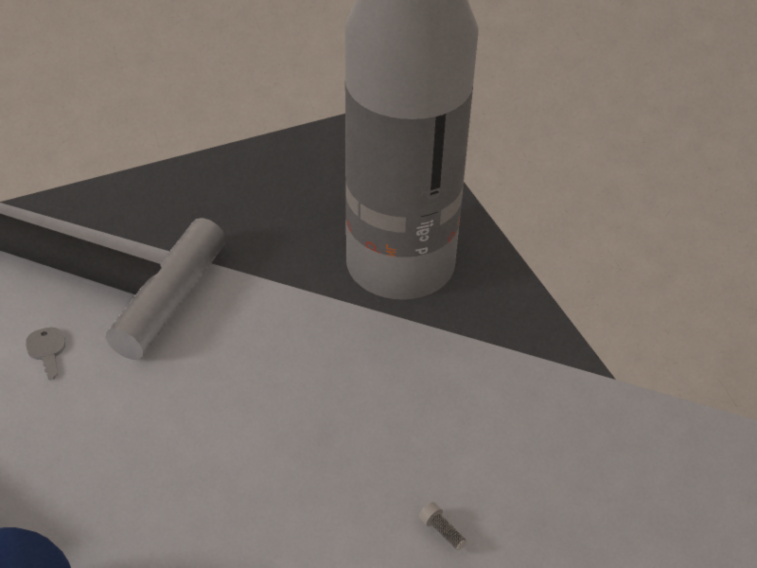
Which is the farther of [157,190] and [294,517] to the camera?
[157,190]

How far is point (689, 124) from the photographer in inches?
92.06

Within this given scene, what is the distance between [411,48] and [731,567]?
33.1 cm

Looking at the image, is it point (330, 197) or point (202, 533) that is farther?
point (330, 197)

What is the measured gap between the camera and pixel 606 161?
2243 mm

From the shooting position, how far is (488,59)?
2501 mm

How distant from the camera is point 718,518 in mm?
593

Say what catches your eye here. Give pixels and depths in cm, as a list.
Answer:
- key (46, 347): 66.7 cm

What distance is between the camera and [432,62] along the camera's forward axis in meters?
0.57

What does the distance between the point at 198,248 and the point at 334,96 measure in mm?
1734

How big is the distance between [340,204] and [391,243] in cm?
11.3

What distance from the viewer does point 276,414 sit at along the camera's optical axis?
2.093 ft

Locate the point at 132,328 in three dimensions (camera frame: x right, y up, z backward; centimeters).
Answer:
(-15.2, -2.8, -65.0)

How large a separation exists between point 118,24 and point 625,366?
1.51 meters

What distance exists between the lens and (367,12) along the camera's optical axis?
1.884 feet

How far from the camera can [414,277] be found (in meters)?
0.69

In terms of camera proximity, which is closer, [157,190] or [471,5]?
[157,190]

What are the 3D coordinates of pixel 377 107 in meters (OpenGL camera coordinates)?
(-0.001, 0.101, -0.599)
